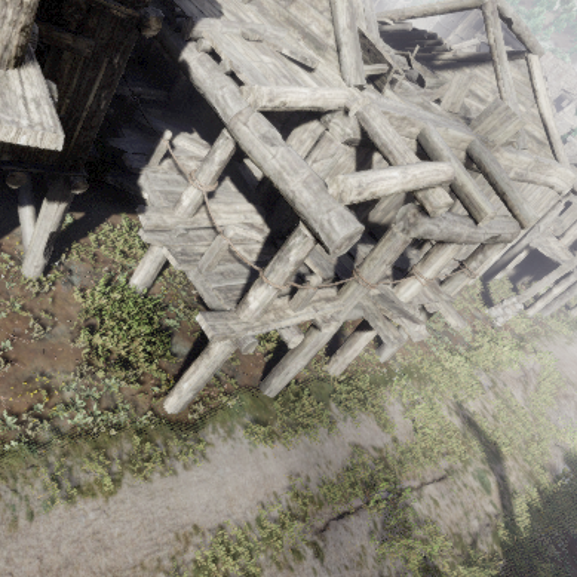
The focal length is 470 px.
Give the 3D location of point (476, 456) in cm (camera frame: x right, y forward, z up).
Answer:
(473, 1371, -425)

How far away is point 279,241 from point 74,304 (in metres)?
4.33

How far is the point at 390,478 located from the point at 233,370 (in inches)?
161

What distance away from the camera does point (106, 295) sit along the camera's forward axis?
8971mm

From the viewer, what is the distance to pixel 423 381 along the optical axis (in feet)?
47.8

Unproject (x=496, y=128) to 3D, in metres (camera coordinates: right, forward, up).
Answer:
(5.39, 13.16, 4.30)

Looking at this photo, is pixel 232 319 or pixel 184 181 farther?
pixel 184 181

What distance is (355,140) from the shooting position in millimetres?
9161

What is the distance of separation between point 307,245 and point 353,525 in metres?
5.74

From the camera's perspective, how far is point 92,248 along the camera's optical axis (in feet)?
32.5

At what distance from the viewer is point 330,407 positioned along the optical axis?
447 inches

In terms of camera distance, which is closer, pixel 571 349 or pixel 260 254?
pixel 260 254

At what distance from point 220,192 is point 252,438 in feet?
16.2

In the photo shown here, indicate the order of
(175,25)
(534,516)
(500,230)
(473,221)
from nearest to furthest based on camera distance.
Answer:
1. (175,25)
2. (473,221)
3. (500,230)
4. (534,516)

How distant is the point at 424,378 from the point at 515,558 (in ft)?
14.5

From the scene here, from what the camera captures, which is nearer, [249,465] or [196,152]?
[249,465]

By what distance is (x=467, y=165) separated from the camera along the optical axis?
12778mm

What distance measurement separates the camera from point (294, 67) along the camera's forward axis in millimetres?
8925

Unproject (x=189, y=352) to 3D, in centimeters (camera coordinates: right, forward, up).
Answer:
(-212, 994, -132)

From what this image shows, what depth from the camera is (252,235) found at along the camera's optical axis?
9406 millimetres

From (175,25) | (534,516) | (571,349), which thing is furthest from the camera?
(571,349)

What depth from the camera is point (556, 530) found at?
45.5 feet

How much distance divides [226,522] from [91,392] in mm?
3075
